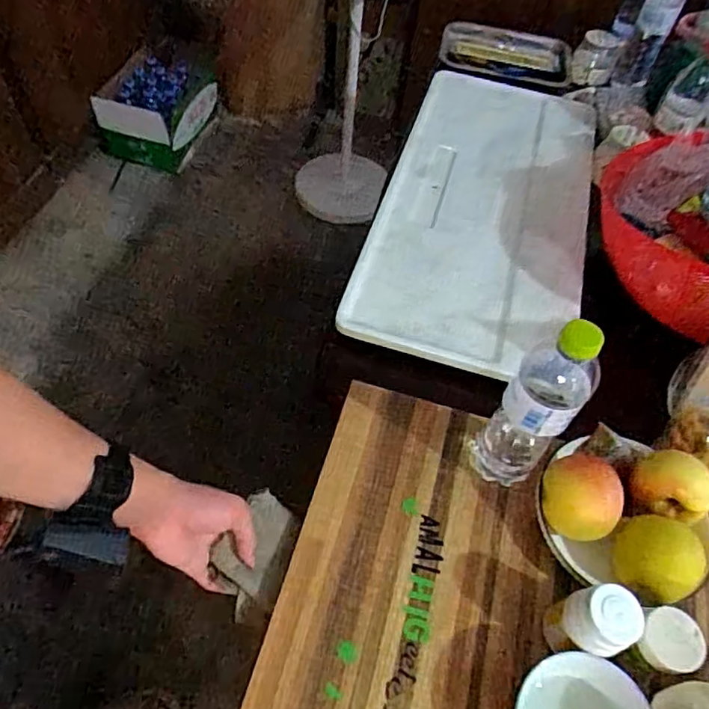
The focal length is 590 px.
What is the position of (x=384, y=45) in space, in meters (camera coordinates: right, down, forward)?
(0.092, -0.966, 1.842)

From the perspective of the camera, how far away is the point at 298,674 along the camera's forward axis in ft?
1.683

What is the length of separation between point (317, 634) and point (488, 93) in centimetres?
92.3

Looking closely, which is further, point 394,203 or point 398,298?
point 394,203

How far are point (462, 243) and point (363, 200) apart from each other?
1.191m

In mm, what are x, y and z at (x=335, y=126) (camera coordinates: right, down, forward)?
(-69, -825, 2132)

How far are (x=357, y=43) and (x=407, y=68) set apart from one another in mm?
195

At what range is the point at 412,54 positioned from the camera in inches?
74.79

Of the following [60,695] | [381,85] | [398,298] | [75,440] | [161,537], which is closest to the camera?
[75,440]

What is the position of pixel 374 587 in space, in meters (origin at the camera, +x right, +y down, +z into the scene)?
(0.019, 0.219, 0.554)

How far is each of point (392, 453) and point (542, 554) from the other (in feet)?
0.590

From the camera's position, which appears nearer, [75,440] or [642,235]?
[75,440]

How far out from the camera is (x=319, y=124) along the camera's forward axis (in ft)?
7.007

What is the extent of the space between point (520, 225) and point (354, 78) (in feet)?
4.573

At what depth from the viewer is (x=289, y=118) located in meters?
2.186

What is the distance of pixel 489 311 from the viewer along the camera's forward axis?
0.750 m

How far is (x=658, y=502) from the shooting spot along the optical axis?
573 millimetres

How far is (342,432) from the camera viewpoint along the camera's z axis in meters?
0.636

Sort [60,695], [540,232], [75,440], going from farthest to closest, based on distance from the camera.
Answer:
1. [60,695]
2. [540,232]
3. [75,440]

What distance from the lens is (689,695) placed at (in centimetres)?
45.2

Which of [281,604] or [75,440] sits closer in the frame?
[75,440]

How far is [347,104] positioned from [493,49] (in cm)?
103.6

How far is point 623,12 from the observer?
1101 mm
